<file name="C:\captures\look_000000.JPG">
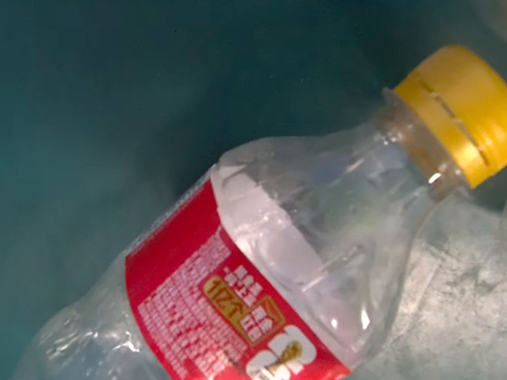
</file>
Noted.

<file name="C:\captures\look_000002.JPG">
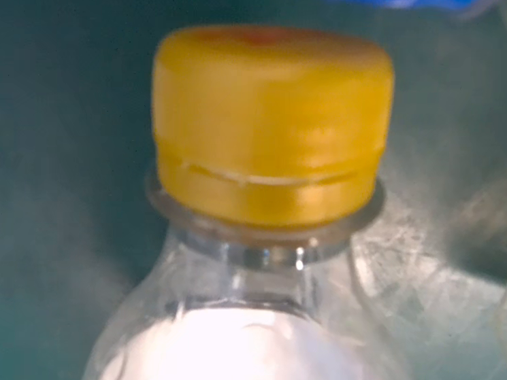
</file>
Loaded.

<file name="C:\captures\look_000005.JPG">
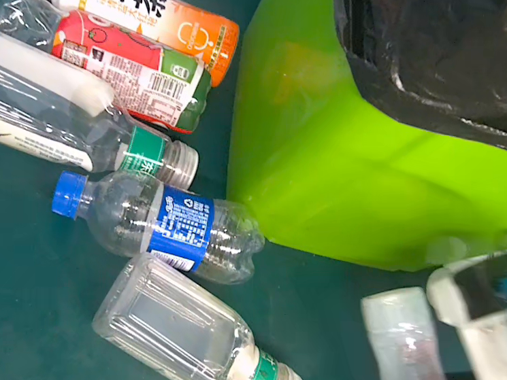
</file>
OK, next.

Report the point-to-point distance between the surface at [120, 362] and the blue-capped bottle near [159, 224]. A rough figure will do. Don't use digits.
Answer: one hundred two millimetres
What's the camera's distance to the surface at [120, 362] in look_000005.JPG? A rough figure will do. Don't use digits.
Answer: three hundred thirty-seven millimetres
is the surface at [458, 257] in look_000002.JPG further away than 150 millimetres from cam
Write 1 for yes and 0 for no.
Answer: 0
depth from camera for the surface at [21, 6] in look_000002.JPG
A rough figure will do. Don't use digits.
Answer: eighty-one millimetres
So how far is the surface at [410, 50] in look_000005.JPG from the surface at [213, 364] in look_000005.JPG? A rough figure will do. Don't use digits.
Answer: two hundred twenty-three millimetres
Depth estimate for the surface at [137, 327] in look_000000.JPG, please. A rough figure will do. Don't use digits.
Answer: one hundred seven millimetres
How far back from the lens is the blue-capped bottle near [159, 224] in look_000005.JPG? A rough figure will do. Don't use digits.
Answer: three hundred twenty-three millimetres
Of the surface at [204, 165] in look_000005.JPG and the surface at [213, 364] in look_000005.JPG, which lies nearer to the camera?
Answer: the surface at [213, 364] in look_000005.JPG
